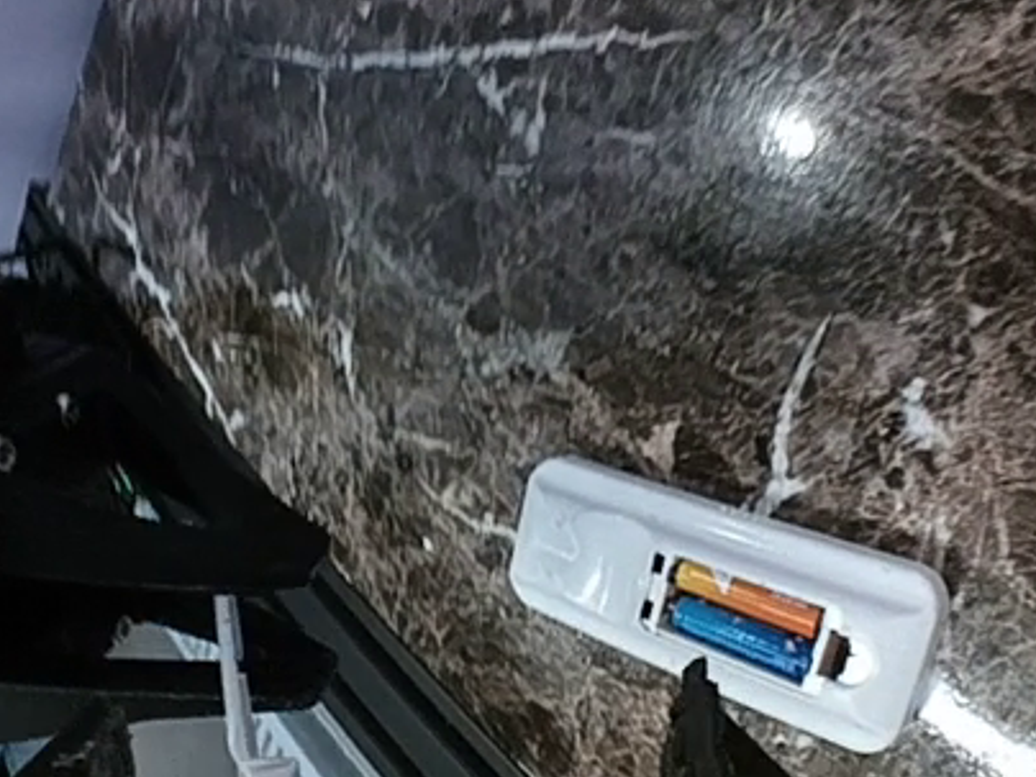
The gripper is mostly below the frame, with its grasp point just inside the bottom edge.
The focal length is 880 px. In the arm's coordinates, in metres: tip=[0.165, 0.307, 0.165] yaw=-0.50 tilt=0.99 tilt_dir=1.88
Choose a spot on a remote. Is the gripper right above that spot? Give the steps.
Remote: at (726, 598)
Going straight down, the gripper lands at: (832, 581)
Error right in the image: about -0.031 m
Error up in the image: about -0.006 m
Image right, in the arm's axes = (cos(yaw), sin(yaw)) = (cos(-0.50), sin(-0.50)) = (0.878, -0.479)
Image up, in the arm's axes = (-sin(yaw), cos(yaw)) = (0.479, 0.878)
Move = error right * image right + error up * image up = -0.031 * (0.878, -0.479) + (-0.006) * (0.479, 0.878) = (-0.030, 0.010) m
New position = tip + move = (0.165, 0.307) + (-0.030, 0.010) = (0.135, 0.317) m
Distance to move = sqrt((-0.030)^2 + 0.010^2) = 0.032 m
Lined up (within 0.02 m)? 0.032 >= 0.02, so no
